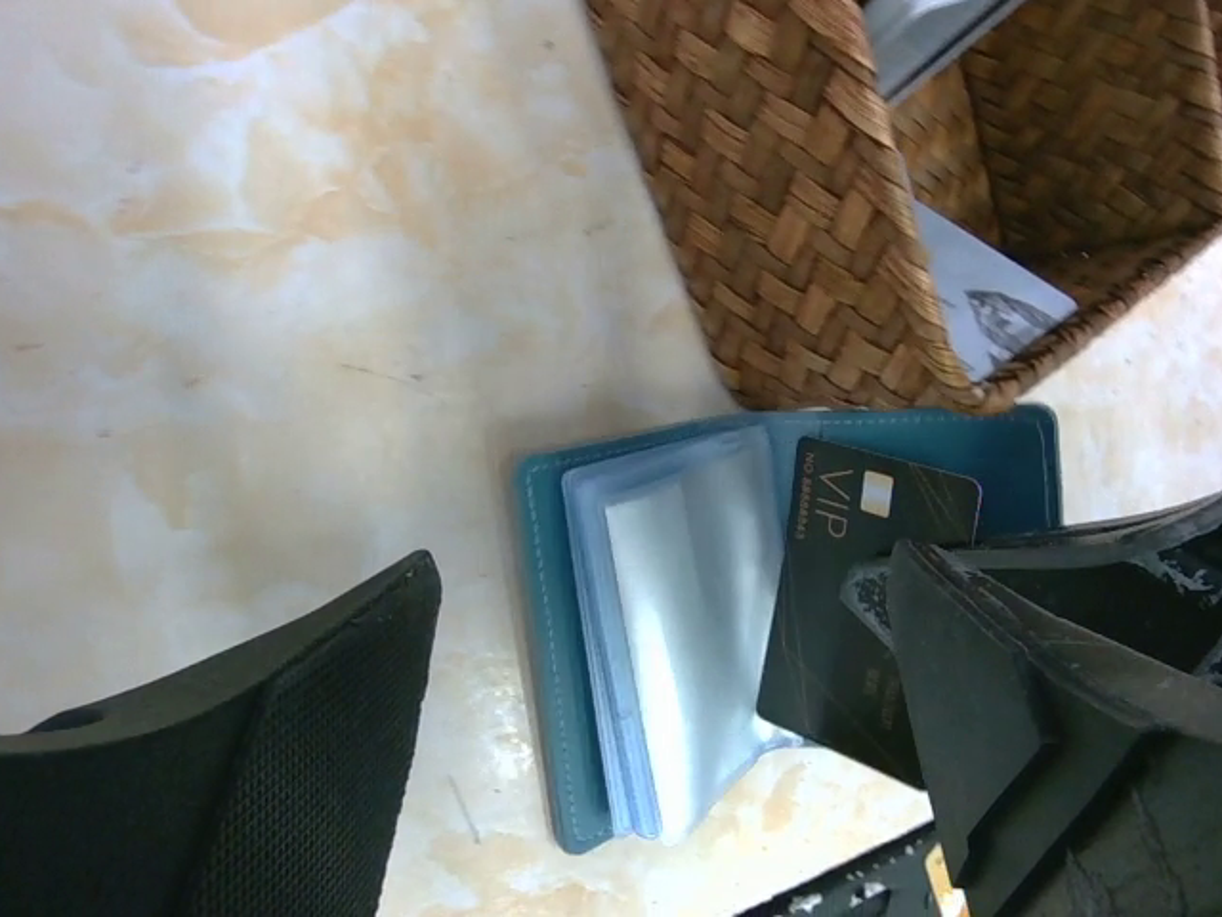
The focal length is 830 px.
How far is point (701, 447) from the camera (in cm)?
21.3
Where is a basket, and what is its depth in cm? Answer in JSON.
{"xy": [1119, 119], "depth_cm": 26.2}
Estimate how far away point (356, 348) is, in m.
0.176
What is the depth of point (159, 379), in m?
0.155
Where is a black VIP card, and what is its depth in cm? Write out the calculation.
Pixel: (873, 501)
Edge pixels: (834, 748), (892, 460)
Span in the image = sqrt((892 - 834)^2 + (748 - 460)^2) = 294 px
Physical span ≈ 7.6 cm
Distance = focal length * physical span / span in the image = 830 * 7.6 / 294 = 21.5 cm
